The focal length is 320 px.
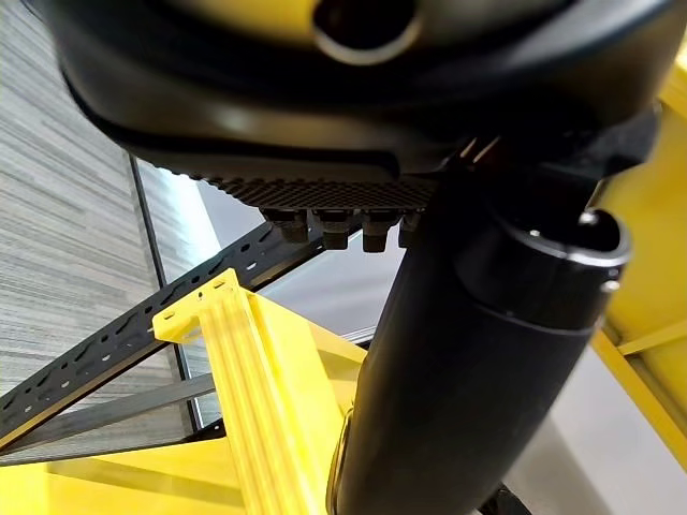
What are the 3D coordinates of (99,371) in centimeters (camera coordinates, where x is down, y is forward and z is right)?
(9.8, 31.5, -25.1)

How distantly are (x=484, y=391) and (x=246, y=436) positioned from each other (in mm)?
222

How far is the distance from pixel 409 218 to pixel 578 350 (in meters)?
0.06

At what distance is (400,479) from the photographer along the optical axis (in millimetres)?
81

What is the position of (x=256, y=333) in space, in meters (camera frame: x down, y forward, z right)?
(0.052, 0.268, -0.084)

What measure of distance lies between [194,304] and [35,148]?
1.02 metres

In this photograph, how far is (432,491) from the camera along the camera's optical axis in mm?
79

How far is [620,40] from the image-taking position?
0.04 m

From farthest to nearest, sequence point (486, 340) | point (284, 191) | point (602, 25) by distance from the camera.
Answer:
point (284, 191) → point (486, 340) → point (602, 25)

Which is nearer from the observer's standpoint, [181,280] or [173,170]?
[173,170]

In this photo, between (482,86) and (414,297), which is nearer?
(482,86)

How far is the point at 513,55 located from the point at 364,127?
0.02 meters

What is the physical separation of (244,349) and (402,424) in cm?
21.6

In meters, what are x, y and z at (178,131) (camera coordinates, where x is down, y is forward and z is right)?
(-0.021, 0.050, -0.027)

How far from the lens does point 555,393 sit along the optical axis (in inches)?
2.44

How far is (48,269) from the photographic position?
0.79 m

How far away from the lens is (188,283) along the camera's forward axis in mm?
319

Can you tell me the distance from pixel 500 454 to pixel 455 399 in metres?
0.02

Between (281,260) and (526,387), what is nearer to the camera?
(526,387)

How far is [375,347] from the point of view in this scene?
0.08m

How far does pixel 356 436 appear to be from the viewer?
0.09 metres

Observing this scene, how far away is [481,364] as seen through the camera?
59 millimetres

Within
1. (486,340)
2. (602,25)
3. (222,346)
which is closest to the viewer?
(602,25)
